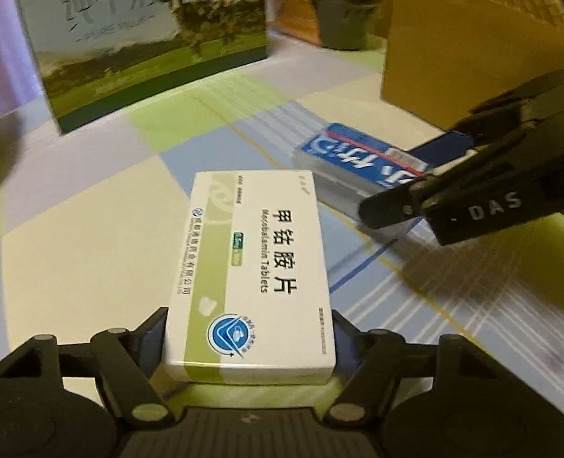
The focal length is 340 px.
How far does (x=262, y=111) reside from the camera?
0.998 feet

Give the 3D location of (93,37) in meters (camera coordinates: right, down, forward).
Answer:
(-0.174, -0.185, 0.247)

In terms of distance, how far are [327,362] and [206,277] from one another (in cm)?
6.4

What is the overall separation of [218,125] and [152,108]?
0.09 metres

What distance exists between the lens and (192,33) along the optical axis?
315 millimetres

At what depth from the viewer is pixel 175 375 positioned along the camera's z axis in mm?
124

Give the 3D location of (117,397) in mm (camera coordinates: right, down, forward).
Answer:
(-35, 37, 60)

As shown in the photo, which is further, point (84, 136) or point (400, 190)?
point (84, 136)

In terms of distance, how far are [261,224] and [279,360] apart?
0.234ft

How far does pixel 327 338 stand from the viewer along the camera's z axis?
129 millimetres

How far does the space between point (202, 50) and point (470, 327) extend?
365mm

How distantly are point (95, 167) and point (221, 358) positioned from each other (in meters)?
0.21

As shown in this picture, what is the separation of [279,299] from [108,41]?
29.4 centimetres

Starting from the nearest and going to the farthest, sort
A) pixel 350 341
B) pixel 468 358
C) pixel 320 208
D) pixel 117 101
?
pixel 468 358 → pixel 350 341 → pixel 320 208 → pixel 117 101

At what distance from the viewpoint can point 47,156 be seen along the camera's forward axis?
26.1 cm

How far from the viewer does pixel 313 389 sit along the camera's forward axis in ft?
0.45

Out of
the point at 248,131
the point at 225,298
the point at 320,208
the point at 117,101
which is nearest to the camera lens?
the point at 225,298

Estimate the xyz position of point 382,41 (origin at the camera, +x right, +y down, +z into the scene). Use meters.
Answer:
(0.176, -0.312, 0.488)

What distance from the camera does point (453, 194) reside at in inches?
4.69

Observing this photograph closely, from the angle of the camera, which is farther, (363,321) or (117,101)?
(117,101)

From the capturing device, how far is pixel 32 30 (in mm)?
200

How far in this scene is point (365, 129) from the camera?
0.29m

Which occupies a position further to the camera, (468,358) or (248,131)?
(248,131)
